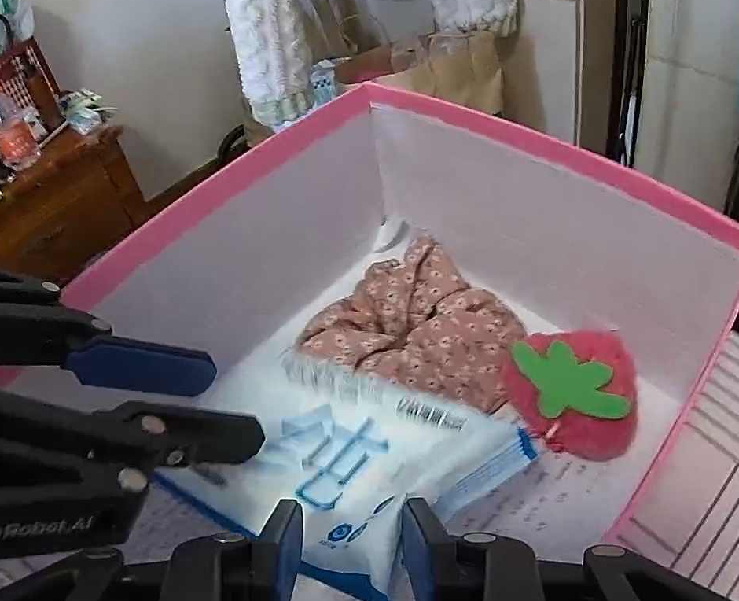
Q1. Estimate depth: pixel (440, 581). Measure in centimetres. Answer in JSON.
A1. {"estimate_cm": 9.1}

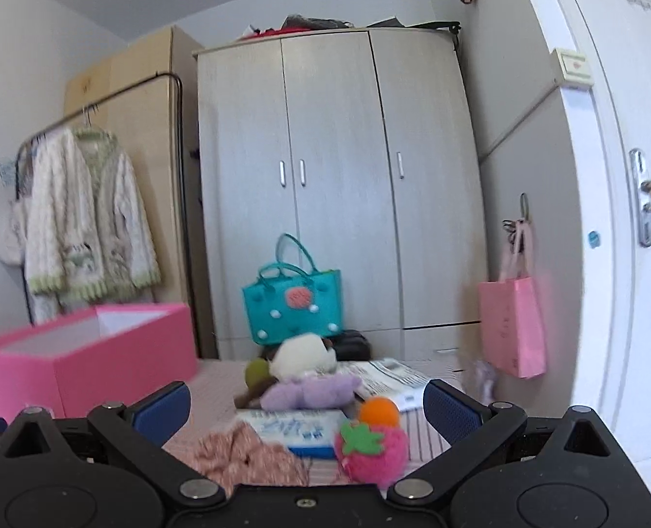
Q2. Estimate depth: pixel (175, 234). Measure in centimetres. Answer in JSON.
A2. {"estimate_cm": 143.6}

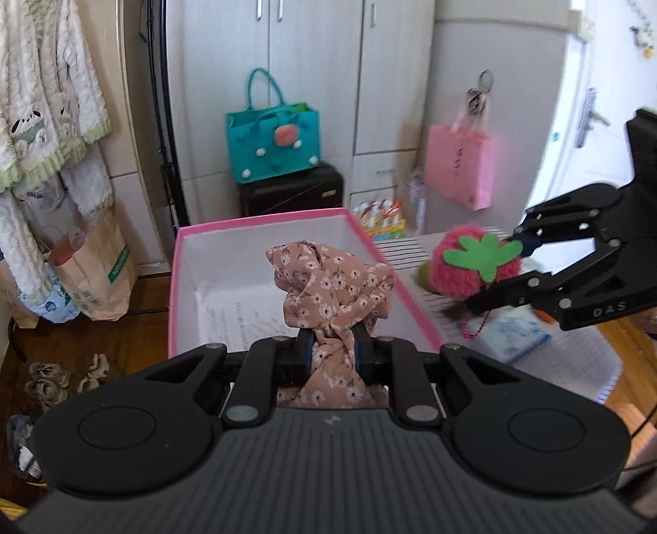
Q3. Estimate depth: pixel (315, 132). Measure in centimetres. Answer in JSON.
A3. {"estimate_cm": 94.0}

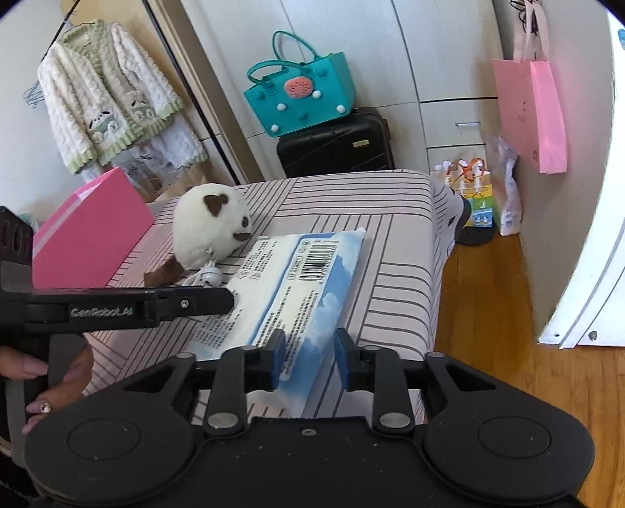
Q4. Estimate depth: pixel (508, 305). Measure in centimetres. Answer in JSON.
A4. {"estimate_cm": 79.1}

